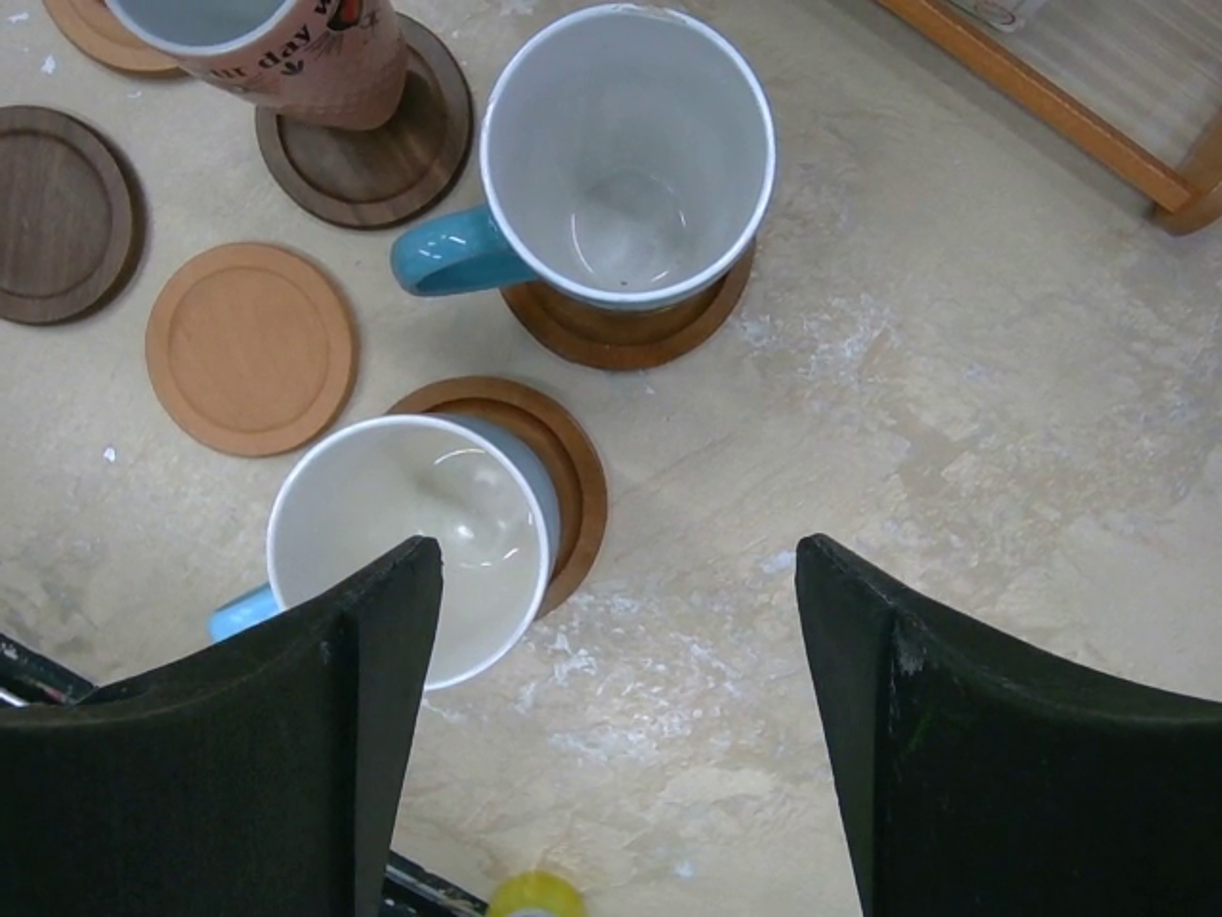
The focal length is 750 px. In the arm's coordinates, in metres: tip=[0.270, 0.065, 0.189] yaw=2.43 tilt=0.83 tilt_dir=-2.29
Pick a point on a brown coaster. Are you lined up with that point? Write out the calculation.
Brown coaster: at (363, 180)
Spot straight below the gripper: (623, 480)
Gap right in the picture ≈ -0.108 m
Gap up in the picture ≈ 0.126 m
Picture right, in the arm's axes = (cos(yaw), sin(yaw)) = (cos(2.43), sin(2.43)) = (-0.757, 0.653)
Picture up, in the arm's axes = (-sin(yaw), cos(yaw)) = (-0.653, -0.757)
Move = gap right × picture right + gap up × picture up = -0.108 × (-0.757, 0.653) + 0.126 × (-0.653, -0.757) = (-0.001, -0.166) m
New position = tip + move = (0.270, 0.065) + (-0.001, -0.166) = (0.269, -0.101) m
Distance to move = √((-0.001)² + (-0.166)²) = 0.166 m
Lined up (within 0.02 m)? 0.166 ≥ 0.02, so no
